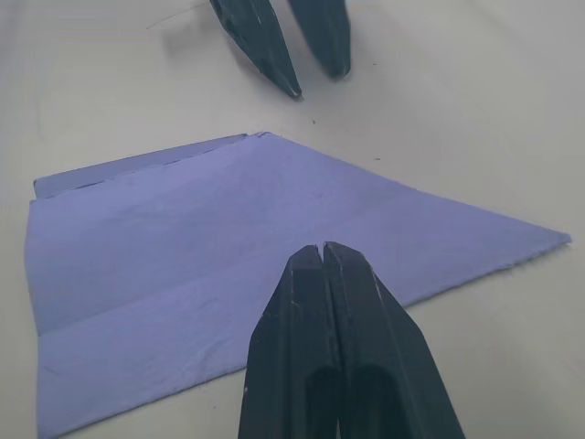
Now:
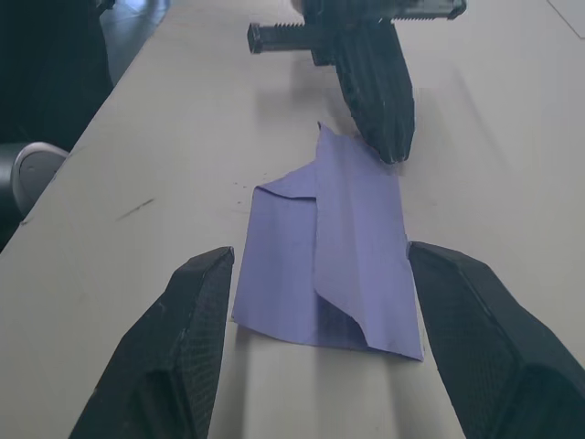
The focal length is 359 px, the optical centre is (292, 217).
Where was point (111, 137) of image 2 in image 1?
out of view
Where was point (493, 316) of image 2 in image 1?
on the gripper
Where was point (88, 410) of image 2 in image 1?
on the gripper
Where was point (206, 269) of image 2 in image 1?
on the gripper
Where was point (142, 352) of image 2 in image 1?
on the gripper
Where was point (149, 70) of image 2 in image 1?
out of view
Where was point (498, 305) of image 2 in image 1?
on the gripper
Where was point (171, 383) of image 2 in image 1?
on the gripper
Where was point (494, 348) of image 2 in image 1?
on the gripper
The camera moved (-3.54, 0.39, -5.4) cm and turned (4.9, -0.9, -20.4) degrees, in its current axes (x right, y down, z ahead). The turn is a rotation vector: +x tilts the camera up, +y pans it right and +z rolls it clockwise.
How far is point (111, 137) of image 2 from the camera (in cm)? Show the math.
Same point in image 1: out of view, so can't triangulate
Depth by eye ≈ 18.4 cm
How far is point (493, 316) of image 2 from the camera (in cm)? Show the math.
Same point in image 1: it moves with the camera, so can't triangulate
Depth by eye ≈ 6.4 cm
